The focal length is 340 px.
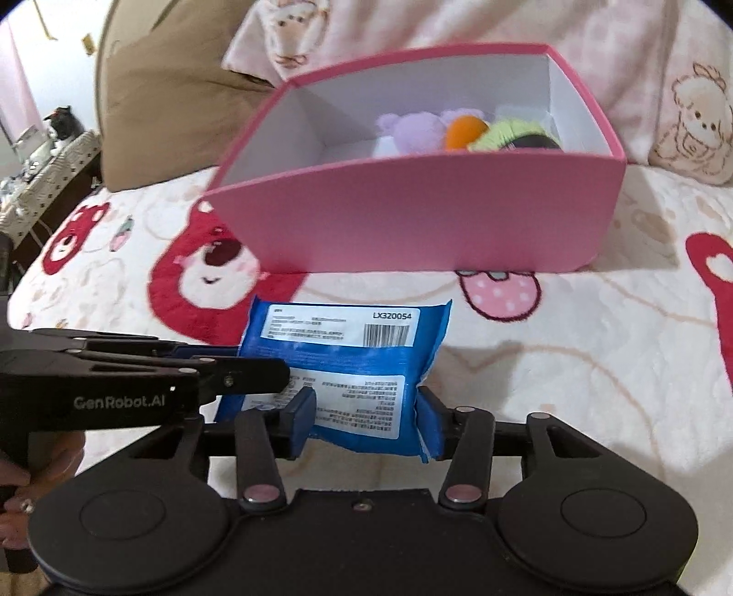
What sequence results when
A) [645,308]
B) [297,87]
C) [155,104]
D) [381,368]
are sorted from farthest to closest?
[155,104]
[297,87]
[645,308]
[381,368]

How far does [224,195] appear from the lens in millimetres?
215

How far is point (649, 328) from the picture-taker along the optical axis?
6.66 inches

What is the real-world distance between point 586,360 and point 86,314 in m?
0.56

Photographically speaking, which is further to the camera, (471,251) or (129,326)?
(129,326)

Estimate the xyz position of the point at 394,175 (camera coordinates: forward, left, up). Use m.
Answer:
(0.177, -0.018, 0.078)

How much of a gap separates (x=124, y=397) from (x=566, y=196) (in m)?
0.22

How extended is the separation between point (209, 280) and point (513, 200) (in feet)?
0.92

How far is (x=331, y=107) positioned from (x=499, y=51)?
0.20m

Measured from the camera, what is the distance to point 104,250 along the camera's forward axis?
457 mm

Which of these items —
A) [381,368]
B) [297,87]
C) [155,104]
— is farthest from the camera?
[155,104]

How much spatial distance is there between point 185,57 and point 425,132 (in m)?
0.41

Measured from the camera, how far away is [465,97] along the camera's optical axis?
28.9 cm

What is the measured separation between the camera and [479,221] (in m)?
0.19

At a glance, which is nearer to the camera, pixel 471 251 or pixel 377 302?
pixel 471 251

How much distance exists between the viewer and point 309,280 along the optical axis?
282 mm

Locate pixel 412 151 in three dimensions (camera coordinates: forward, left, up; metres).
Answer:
(0.293, -0.047, 0.156)

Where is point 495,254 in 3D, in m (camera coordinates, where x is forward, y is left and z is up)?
(0.218, -0.091, 0.042)

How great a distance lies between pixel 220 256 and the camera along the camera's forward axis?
0.33 meters

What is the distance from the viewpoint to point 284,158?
0.31 m

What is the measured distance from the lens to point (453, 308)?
227 millimetres

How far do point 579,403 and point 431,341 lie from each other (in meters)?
0.11

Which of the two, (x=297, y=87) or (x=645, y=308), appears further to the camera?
(x=297, y=87)
